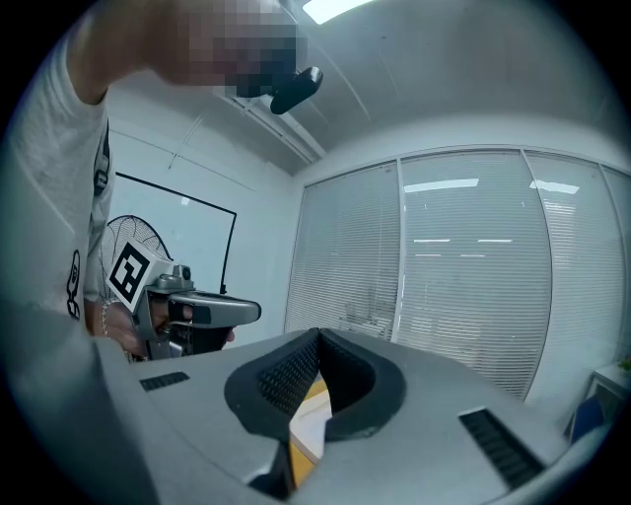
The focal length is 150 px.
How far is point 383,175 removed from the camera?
126.1 centimetres

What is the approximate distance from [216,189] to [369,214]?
1.532 metres

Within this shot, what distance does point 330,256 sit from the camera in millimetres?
1439

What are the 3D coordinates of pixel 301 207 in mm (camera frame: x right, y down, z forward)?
(-203, -555, 1803)

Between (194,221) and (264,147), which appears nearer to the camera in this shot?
(194,221)

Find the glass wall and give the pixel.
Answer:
[463, 247]

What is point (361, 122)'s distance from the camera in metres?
1.496

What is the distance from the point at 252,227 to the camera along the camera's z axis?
5.205 ft

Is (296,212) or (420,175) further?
(296,212)

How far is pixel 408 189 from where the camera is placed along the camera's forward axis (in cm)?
110.3

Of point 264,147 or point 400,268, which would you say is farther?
point 264,147

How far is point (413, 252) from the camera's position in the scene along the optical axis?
3.353 ft

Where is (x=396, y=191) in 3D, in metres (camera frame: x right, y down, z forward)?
(0.695, -0.529, 1.164)

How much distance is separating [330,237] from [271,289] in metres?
0.979

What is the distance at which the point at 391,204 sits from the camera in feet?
3.859

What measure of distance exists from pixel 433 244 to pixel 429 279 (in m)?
0.264

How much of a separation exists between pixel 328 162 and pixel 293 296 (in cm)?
166.5

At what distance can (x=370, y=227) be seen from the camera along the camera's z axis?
49.68 inches
